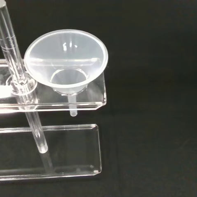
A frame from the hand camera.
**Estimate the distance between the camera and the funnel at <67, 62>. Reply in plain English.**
Along the camera's viewing axis, the funnel at <67, 62> is 0.312 metres out.

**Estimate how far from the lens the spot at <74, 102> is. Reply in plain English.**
The spot at <74, 102> appears at a camera distance of 0.284 metres.

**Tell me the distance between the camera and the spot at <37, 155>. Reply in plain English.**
The camera is separated from the spot at <37, 155> by 0.438 metres.

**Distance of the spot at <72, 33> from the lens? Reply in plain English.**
The spot at <72, 33> has a depth from the camera of 0.299 metres.

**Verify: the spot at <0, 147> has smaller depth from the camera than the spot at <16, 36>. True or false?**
True.

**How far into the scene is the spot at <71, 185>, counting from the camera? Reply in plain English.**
The scene depth at the spot at <71, 185> is 0.410 metres.

